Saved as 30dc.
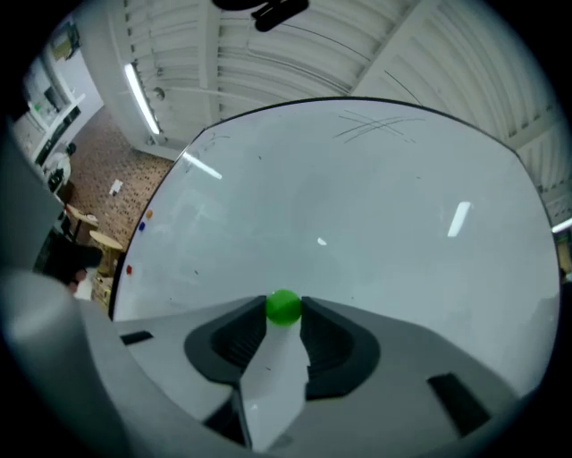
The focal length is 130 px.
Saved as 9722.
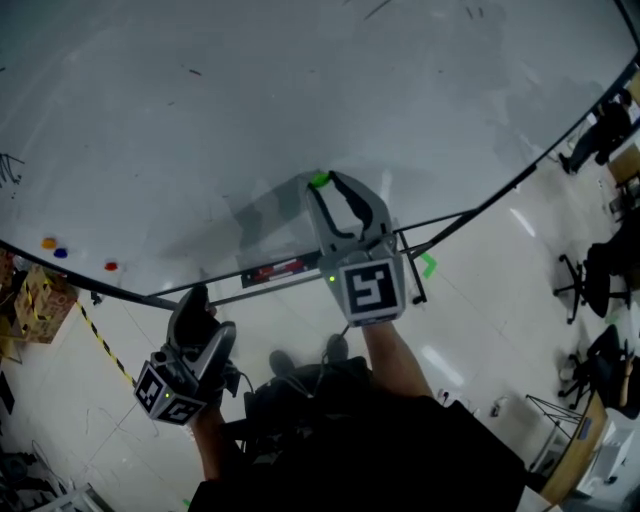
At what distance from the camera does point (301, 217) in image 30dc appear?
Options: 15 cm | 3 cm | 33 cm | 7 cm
15 cm

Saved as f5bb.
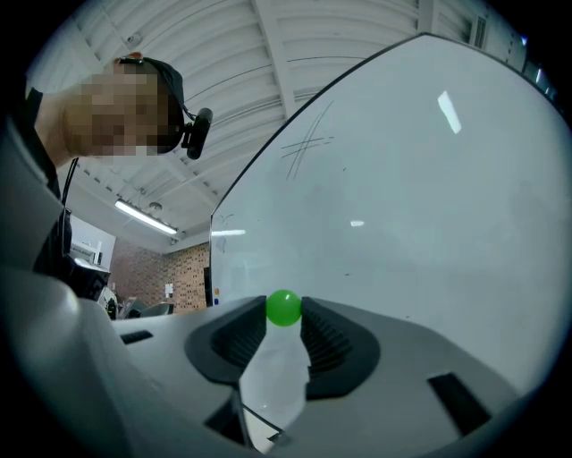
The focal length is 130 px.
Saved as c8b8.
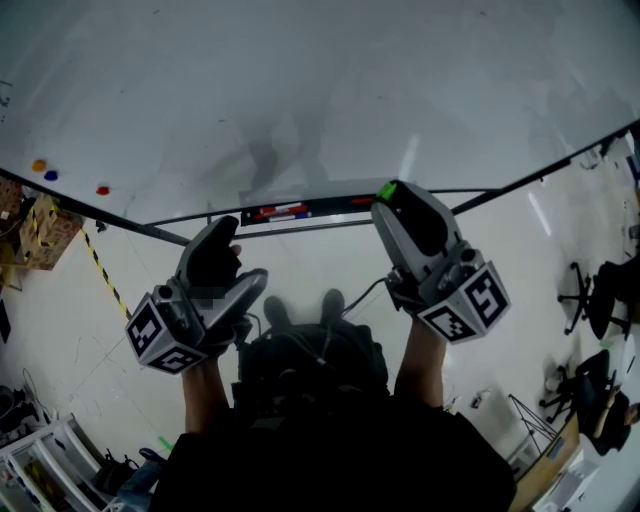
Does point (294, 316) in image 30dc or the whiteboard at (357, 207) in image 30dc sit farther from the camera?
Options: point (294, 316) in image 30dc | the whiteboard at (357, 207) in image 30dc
the whiteboard at (357, 207) in image 30dc

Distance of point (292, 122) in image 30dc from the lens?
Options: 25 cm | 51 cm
25 cm

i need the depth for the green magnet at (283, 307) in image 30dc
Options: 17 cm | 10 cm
10 cm

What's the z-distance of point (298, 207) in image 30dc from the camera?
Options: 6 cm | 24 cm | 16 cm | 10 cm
16 cm

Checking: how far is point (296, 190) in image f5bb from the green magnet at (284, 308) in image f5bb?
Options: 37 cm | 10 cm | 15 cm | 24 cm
24 cm

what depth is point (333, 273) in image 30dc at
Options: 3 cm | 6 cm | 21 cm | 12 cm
12 cm

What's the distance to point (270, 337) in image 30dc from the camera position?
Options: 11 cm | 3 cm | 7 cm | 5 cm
11 cm

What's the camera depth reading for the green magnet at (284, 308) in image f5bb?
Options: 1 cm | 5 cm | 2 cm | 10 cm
10 cm

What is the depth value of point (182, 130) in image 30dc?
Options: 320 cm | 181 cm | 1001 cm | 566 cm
181 cm

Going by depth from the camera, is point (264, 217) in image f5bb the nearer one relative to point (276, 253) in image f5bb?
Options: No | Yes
No

